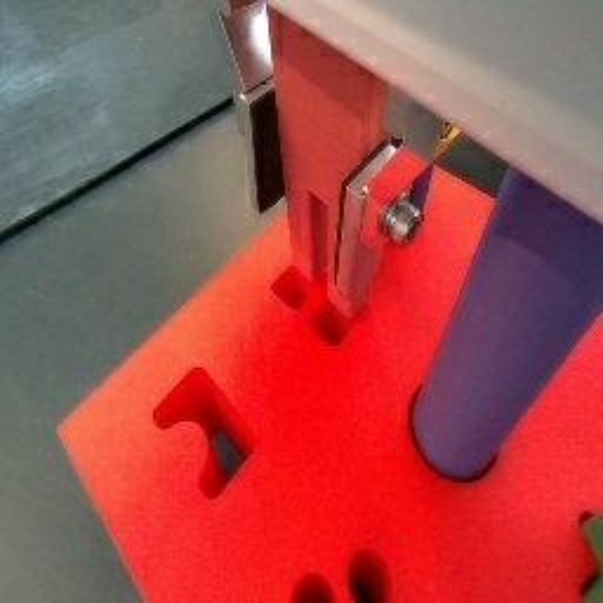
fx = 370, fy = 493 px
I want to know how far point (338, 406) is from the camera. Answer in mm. 166mm.
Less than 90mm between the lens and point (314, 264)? No.
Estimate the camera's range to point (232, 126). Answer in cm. 35.8cm.
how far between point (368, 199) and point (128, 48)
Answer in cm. 31.7cm.
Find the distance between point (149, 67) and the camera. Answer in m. 0.340m.
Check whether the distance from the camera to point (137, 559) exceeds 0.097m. Yes.
